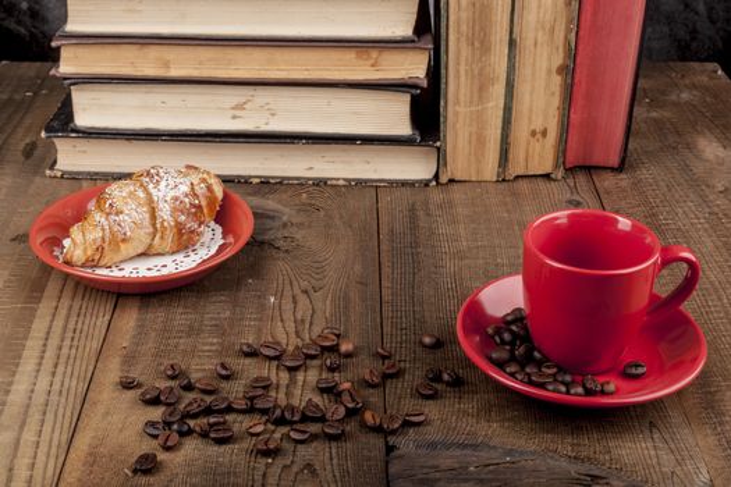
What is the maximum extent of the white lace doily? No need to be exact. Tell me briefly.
In real life, the white lace doily is about 90 millimetres long.
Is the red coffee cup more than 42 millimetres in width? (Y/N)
Y
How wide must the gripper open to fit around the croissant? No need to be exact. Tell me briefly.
A grasp on the croissant requires a jaw opening of about 44 millimetres.
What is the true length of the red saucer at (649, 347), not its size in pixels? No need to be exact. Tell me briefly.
Judging from the image, the red saucer at (649, 347) is about 121 millimetres long.
